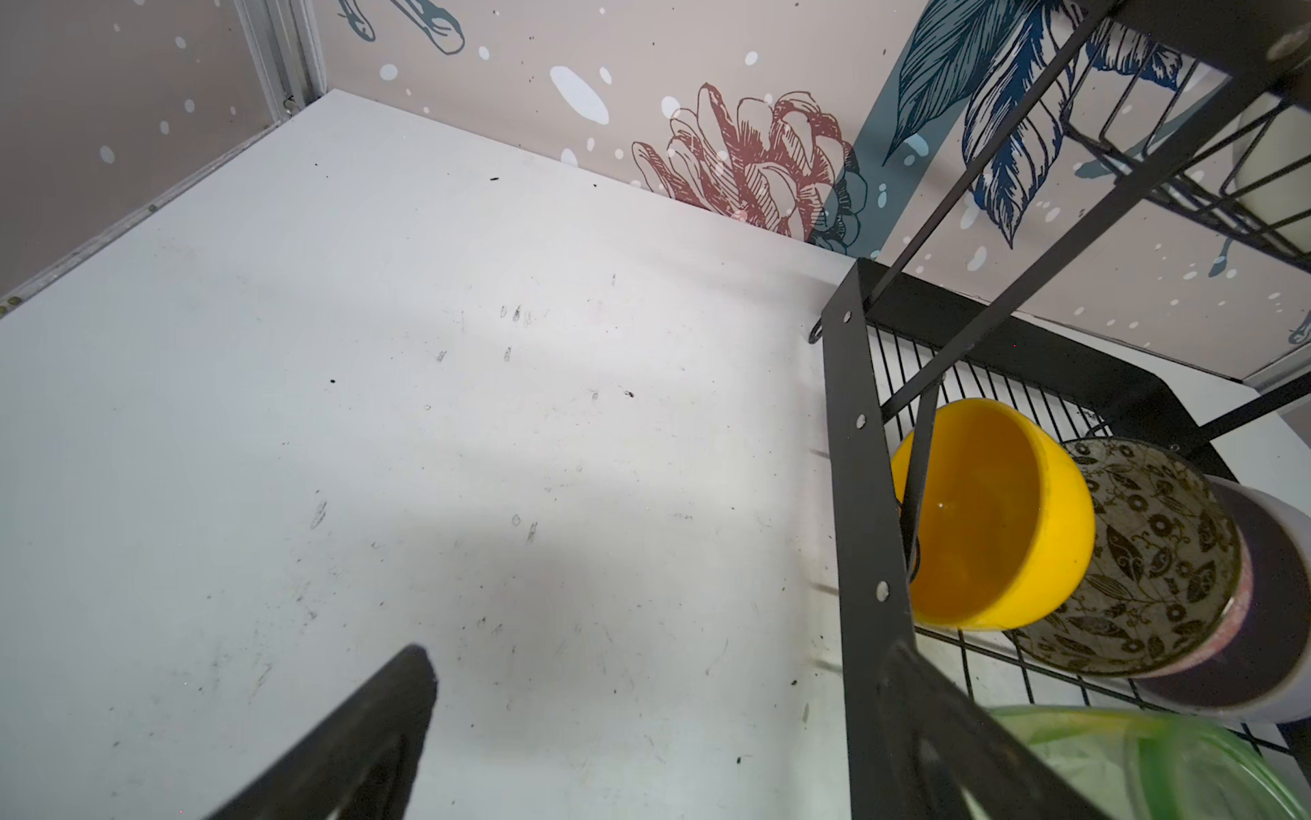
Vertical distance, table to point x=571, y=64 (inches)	3
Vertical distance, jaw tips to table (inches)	5
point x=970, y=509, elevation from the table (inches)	2
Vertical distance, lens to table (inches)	9
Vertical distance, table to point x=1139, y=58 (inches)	8
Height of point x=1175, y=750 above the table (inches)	4
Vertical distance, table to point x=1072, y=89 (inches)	7
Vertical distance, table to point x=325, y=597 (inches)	0
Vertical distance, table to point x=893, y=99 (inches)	5
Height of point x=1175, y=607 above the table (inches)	3
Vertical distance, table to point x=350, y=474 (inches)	0
